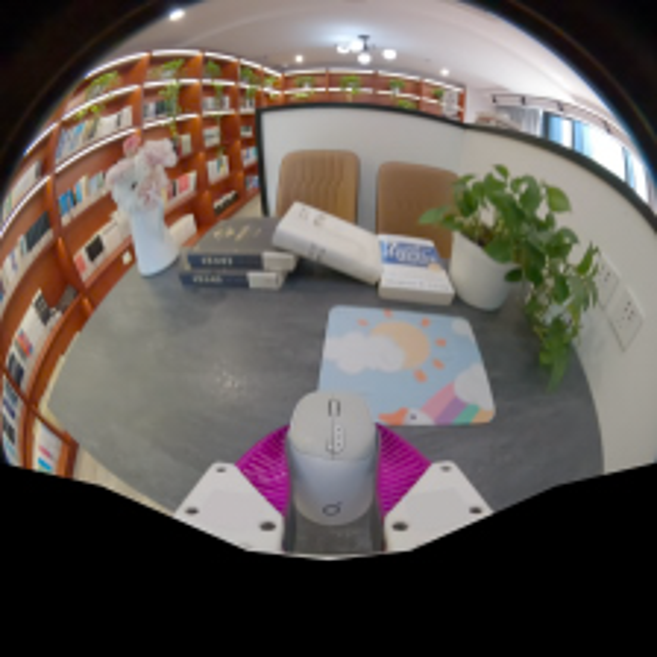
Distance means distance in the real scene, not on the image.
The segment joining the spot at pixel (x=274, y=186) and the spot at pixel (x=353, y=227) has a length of 41.6 inches.
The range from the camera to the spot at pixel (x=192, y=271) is 18.7 inches.
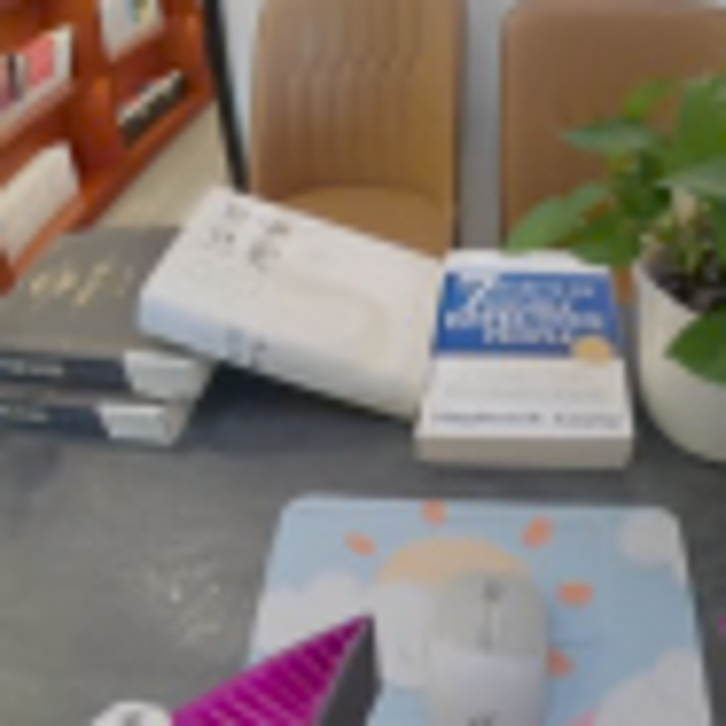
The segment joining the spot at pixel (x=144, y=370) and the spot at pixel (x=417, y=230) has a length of 31.6 inches.
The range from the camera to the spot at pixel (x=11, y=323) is 21.1 inches.
